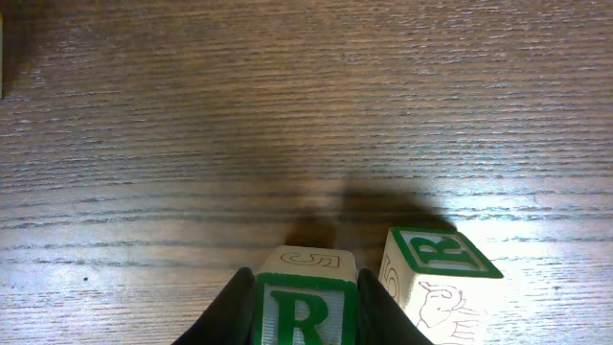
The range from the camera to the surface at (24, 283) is 12.6 cm.
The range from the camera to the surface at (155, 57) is 10.1 cm.
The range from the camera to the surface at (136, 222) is 11.9 cm.
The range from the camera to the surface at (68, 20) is 9.7 cm.
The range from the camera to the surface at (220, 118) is 10.7 cm.
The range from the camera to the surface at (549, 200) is 11.9 cm.
